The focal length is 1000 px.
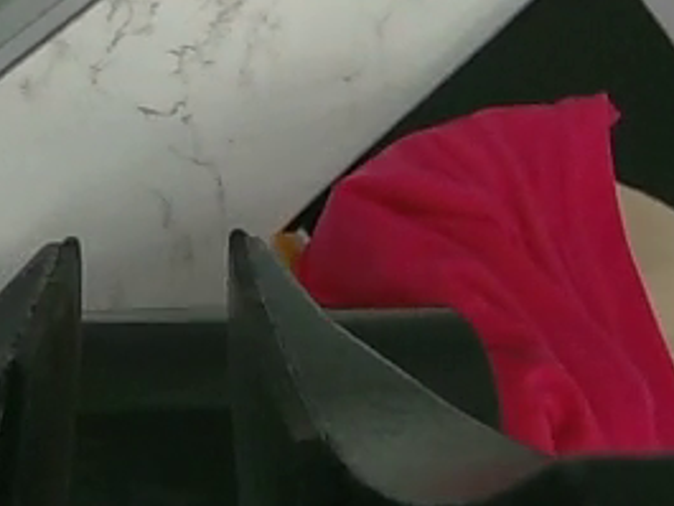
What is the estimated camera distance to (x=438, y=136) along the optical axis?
463 mm

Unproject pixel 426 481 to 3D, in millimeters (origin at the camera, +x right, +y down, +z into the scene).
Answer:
(6, 15, 71)

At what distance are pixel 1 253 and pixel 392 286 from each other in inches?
6.93

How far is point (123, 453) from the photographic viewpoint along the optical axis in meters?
0.275

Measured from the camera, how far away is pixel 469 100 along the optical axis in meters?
0.504

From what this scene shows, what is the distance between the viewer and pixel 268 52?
0.488 metres

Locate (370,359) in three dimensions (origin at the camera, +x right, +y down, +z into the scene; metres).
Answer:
(0.003, 0.010, 0.104)

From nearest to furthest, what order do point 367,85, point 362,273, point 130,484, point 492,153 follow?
point 130,484 → point 362,273 → point 492,153 → point 367,85

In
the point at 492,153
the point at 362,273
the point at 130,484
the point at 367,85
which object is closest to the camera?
the point at 130,484

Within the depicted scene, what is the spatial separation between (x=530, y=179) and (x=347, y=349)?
0.369 metres

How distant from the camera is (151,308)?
0.462m

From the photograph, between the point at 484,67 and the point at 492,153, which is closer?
the point at 492,153

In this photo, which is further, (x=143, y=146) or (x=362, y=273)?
(x=143, y=146)

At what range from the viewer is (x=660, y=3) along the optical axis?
54.0cm

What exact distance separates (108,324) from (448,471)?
222mm

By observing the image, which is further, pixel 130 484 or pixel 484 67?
pixel 484 67

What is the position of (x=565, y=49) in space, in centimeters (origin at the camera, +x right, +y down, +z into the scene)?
(11.5, -10.5, 52.7)

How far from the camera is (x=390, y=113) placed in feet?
1.667

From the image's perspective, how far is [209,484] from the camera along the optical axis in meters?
0.282

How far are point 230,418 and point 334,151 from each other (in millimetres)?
236

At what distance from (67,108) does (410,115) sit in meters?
0.167

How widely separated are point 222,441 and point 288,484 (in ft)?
0.636

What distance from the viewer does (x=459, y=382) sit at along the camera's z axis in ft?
1.020
